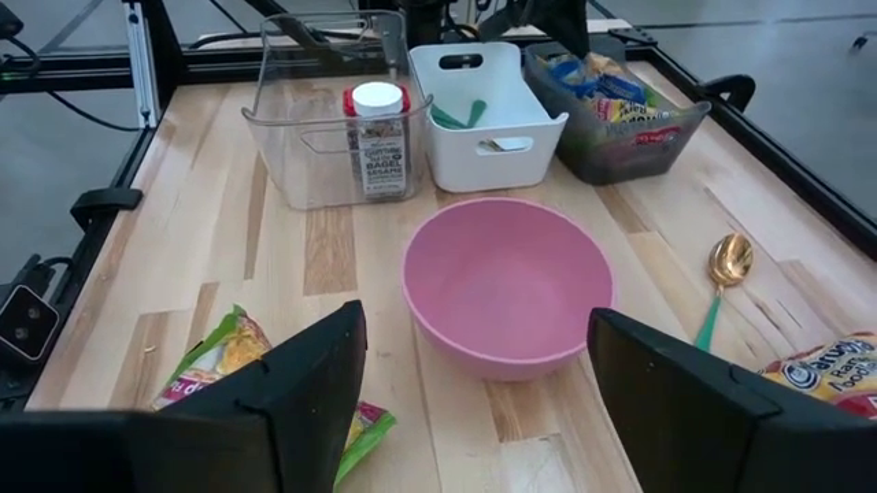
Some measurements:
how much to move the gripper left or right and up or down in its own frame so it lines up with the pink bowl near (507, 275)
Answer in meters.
right 0.046 meters / down 0.096 meters
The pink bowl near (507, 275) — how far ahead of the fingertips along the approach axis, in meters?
0.246 meters
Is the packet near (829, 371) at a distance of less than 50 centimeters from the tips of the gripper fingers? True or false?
true
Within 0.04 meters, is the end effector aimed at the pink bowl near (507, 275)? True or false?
false
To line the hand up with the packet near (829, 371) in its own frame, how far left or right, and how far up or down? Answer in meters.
right 0.257 meters / down 0.130 meters
